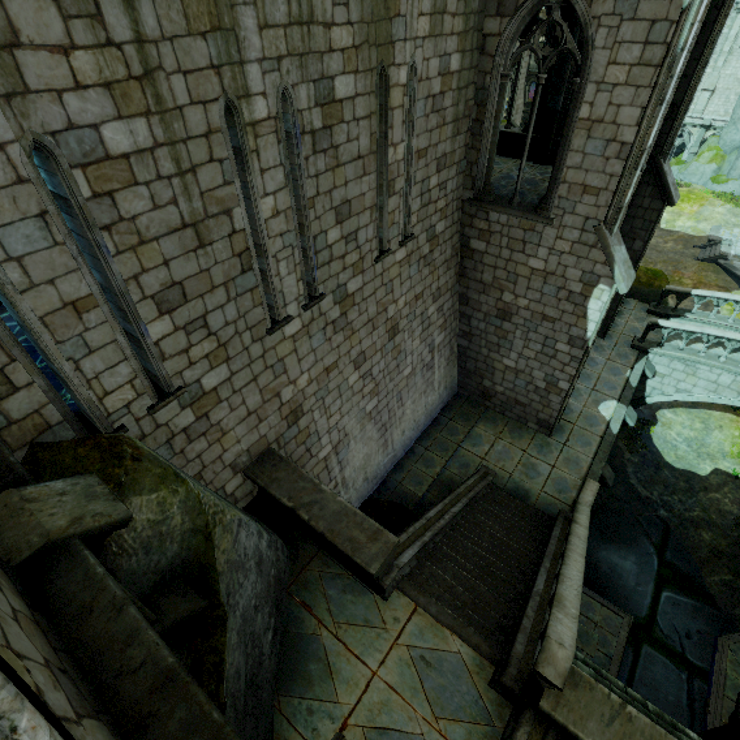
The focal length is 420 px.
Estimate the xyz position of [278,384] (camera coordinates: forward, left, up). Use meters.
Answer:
(8.14, 1.78, -0.28)

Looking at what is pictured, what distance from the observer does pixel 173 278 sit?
5.59 metres

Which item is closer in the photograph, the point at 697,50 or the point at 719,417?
the point at 697,50

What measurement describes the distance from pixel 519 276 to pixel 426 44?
245 inches

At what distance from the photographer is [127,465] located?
15.0 feet

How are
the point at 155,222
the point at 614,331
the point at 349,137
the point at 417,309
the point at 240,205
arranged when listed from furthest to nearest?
the point at 614,331 → the point at 417,309 → the point at 349,137 → the point at 240,205 → the point at 155,222

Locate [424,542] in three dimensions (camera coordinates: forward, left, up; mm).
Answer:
(8458, -1086, -3455)

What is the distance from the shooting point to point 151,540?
4641 mm

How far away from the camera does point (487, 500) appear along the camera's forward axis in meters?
12.0

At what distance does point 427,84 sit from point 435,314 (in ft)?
19.7

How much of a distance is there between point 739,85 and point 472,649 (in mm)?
53278

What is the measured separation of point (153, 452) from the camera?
5008 millimetres

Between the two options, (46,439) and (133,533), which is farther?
(46,439)

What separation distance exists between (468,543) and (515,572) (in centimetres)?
111

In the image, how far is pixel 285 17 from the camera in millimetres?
5274

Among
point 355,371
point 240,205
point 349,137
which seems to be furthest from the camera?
point 355,371

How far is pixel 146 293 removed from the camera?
538 centimetres

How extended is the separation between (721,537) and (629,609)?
5764 millimetres

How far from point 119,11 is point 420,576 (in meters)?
8.82

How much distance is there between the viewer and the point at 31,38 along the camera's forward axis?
3.58 m

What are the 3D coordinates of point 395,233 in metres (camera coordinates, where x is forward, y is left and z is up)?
(9.49, -0.58, 3.14)

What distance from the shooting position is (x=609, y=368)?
55.4ft

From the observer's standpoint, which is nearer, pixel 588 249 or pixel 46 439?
pixel 46 439
